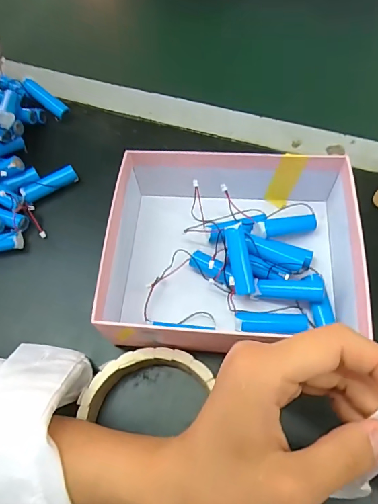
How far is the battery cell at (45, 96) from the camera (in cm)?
37.8
